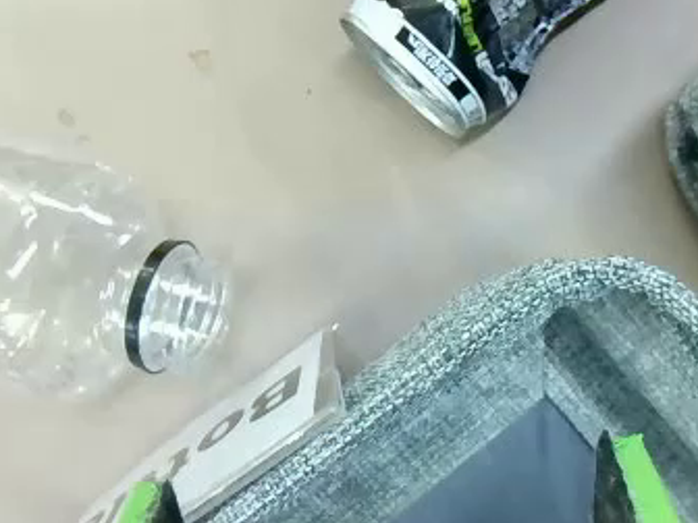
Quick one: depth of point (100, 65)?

Somewhere near 281 millimetres.

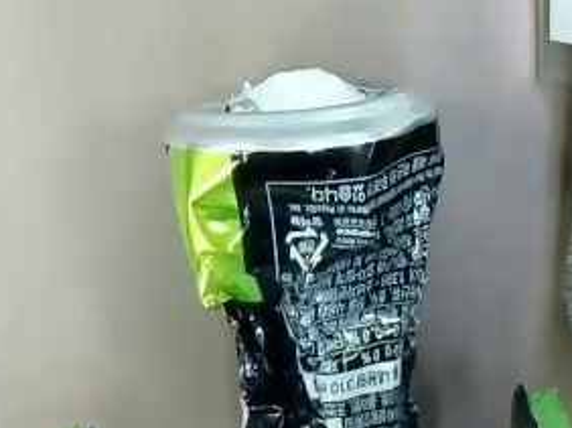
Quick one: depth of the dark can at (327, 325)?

Somewhere near 141 millimetres.

